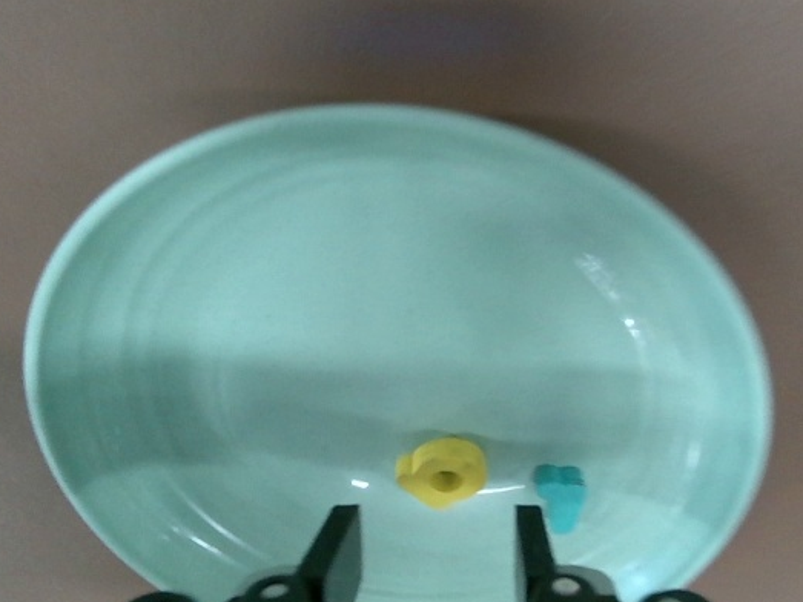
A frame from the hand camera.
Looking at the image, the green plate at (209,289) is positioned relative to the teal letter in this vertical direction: up.
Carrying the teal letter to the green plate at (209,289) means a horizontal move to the left in the frame.
